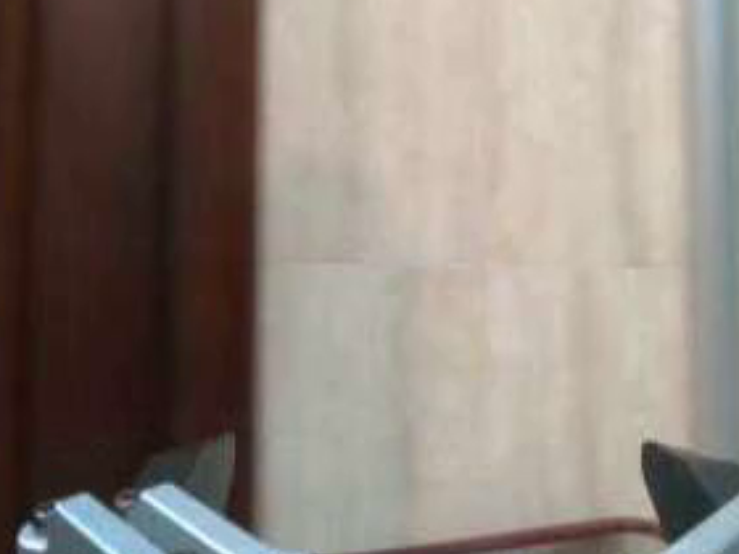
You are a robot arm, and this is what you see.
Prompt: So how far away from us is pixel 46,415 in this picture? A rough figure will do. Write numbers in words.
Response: Eighty-two centimetres

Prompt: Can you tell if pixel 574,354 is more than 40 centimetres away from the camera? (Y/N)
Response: Y

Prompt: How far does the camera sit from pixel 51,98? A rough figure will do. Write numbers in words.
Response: Eighty-two centimetres

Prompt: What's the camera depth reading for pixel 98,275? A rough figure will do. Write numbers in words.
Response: Eighty-three centimetres

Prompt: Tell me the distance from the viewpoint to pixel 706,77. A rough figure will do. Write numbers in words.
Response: Ninety-one centimetres

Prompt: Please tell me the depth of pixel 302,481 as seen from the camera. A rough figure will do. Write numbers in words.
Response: Seventy-nine centimetres

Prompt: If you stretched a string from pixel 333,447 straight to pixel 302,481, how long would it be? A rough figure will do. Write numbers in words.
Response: Four centimetres

